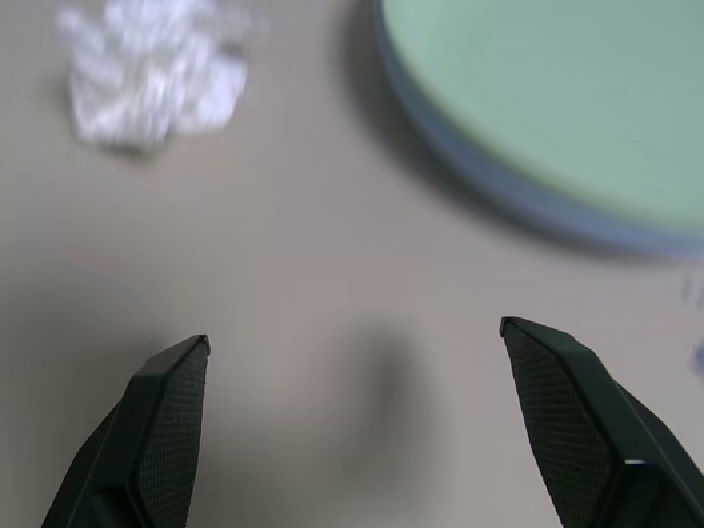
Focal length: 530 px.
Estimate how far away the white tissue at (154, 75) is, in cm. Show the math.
True size: about 6.3 cm
Opposite edges: (70, 75), (246, 75)
Apparent size = 246 - 70 = 176 px
Distance = focal length * true size / apparent size = 530 * 6.3 / 176 = 19.0 cm
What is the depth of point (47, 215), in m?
0.17
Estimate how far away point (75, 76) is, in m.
0.19
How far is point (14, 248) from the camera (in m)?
0.17
